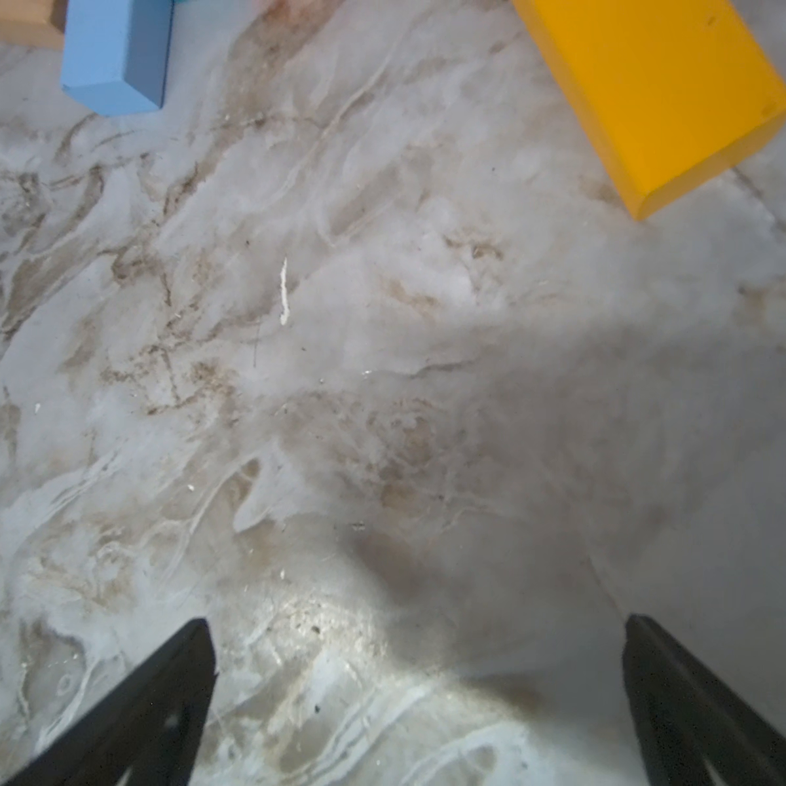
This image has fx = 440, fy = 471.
finger alignment to the orange-yellow block near (660, 96)	right: 4.7 cm, up: 9.8 cm
the orange-yellow block near (660, 96) distance along gripper axis	4.2 cm
